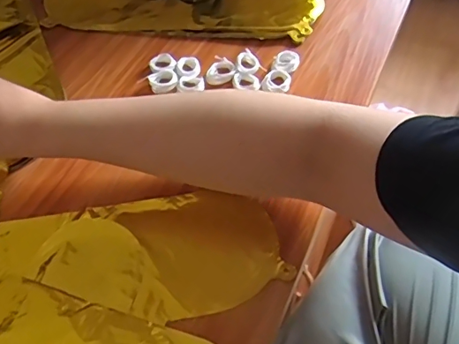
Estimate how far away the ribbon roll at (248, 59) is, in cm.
55.8
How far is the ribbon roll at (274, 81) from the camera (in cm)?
54.2
